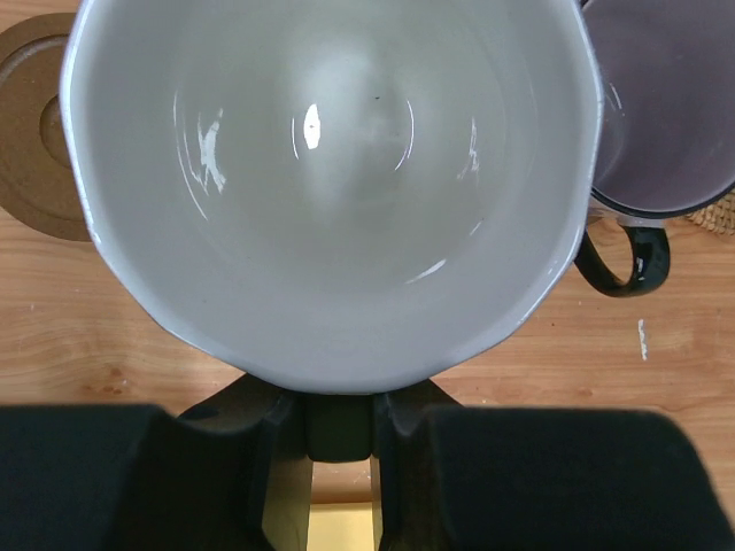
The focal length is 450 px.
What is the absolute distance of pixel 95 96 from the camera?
0.250ft

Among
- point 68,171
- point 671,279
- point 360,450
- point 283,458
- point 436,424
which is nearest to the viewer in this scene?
point 436,424

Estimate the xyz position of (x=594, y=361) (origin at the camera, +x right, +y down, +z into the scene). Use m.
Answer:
(0.140, 0.054, 0.270)

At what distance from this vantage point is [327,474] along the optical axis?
10.48 inches

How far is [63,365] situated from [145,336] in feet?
0.156

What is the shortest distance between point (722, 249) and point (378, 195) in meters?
0.262

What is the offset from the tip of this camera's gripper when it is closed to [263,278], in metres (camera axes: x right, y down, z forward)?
(-0.016, -0.018, -0.050)

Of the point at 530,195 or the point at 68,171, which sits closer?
the point at 530,195

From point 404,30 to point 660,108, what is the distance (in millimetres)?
166

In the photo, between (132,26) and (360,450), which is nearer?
(132,26)

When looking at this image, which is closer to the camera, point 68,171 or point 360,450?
point 360,450

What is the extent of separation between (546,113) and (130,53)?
0.256 ft

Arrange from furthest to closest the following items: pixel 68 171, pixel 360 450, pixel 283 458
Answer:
pixel 68 171 > pixel 360 450 > pixel 283 458

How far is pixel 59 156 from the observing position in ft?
0.730

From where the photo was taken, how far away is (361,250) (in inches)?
4.19

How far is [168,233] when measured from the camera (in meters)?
0.090

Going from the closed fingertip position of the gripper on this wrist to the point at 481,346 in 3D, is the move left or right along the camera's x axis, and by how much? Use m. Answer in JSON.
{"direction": "right", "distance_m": 0.028}

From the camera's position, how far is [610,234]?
25.9 cm

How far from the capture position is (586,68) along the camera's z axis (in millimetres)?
77

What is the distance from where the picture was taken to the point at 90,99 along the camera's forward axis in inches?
2.96

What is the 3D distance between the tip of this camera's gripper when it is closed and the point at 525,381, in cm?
16.4

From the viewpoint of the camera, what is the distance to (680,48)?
0.595ft

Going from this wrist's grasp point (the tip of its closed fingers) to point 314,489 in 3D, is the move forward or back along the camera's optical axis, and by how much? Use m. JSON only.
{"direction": "forward", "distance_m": 0.117}

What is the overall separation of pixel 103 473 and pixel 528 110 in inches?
3.55

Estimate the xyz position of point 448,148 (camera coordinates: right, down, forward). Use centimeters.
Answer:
(2.0, -3.0, 10.6)

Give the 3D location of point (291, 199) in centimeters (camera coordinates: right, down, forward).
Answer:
(-1.8, -1.8, 11.2)

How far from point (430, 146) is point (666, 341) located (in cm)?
24.6
